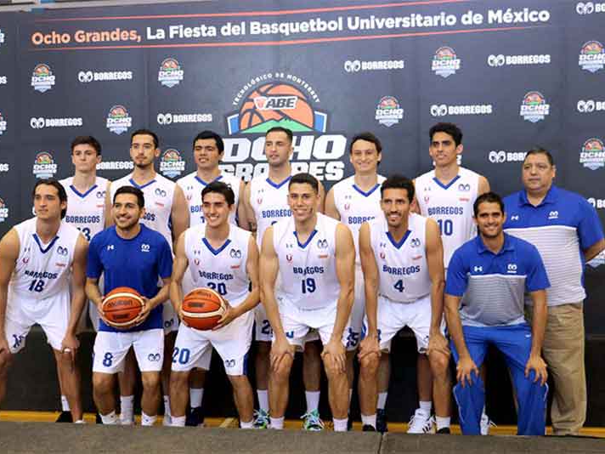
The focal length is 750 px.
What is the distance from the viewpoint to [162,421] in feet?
16.4

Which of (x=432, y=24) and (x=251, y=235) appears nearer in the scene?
(x=251, y=235)

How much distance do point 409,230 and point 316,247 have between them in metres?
0.54

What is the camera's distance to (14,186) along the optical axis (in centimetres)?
582

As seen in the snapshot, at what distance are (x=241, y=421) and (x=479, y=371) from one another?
4.61 feet

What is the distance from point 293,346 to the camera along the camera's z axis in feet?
14.3

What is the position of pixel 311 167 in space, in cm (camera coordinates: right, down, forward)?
(7, -44, 554)

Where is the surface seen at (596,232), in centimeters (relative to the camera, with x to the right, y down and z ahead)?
(171, 3, 438)

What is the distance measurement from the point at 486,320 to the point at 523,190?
3.63 ft

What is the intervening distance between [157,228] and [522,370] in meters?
2.48

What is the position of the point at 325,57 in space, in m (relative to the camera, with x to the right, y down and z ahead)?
(0.17, -1.25, 5.54)

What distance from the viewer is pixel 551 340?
4.37 metres

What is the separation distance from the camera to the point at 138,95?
5750 millimetres

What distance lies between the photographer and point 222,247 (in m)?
4.42

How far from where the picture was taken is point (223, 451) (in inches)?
109

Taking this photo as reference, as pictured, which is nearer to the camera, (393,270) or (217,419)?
(393,270)

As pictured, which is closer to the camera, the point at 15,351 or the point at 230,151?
the point at 15,351

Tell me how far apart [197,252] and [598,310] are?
280 centimetres

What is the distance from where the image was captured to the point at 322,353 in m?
4.25

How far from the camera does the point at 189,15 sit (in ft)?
18.6

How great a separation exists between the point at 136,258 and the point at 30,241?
2.26ft
